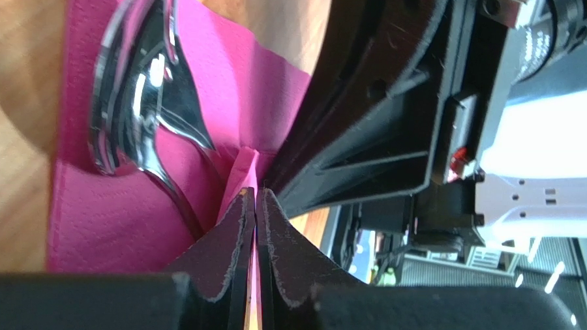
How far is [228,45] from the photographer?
155 millimetres

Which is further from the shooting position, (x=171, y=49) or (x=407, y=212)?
(x=407, y=212)

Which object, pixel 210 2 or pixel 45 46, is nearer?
pixel 45 46

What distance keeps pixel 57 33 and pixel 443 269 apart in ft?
15.291

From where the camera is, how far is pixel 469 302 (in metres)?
0.034

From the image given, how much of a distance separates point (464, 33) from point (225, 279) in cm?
12.2

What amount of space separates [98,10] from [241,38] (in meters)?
0.080

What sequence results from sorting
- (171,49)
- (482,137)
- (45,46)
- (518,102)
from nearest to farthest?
(45,46)
(171,49)
(482,137)
(518,102)

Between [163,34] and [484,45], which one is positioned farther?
[484,45]

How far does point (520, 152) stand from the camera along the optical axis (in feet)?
1.555

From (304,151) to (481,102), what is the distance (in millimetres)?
72

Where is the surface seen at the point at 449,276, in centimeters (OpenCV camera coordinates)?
(149.8, 107.7, 430.5)

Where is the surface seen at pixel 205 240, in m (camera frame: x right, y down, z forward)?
(-0.020, 0.017, 0.095)

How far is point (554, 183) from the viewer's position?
1.400 feet

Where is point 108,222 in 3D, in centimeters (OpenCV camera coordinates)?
(-4.6, 1.4, 10.1)

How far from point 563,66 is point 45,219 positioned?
44.0 cm

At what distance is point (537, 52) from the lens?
0.589ft

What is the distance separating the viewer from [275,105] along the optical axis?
0.217m

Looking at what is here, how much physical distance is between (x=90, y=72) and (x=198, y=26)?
52 millimetres

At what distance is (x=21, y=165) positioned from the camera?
75 mm

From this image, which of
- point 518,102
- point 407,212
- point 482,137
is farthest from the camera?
point 407,212

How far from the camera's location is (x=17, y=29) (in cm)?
7.1

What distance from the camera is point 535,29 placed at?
0.171 m
